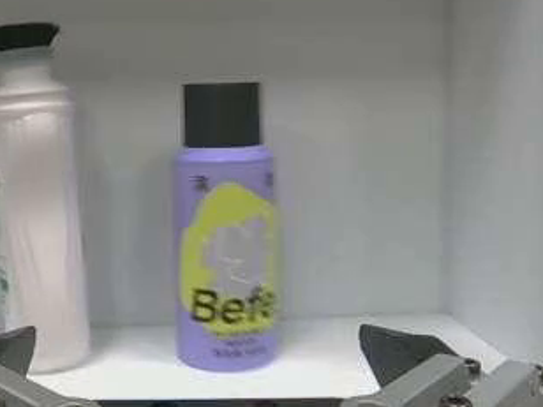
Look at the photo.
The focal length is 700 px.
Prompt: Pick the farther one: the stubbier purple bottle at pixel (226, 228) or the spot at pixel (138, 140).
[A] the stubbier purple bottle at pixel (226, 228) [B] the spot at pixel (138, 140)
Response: B

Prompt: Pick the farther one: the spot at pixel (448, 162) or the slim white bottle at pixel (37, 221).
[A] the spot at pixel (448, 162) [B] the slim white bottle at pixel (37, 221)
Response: A

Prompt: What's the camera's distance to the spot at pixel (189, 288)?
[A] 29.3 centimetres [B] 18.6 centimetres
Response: A

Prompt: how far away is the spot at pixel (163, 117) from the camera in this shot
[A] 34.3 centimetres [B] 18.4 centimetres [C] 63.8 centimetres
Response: A

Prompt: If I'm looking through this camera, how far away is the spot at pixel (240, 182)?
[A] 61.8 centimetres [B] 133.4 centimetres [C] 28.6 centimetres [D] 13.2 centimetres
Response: C

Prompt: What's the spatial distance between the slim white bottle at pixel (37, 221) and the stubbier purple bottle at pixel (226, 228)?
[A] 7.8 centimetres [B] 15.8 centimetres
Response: A

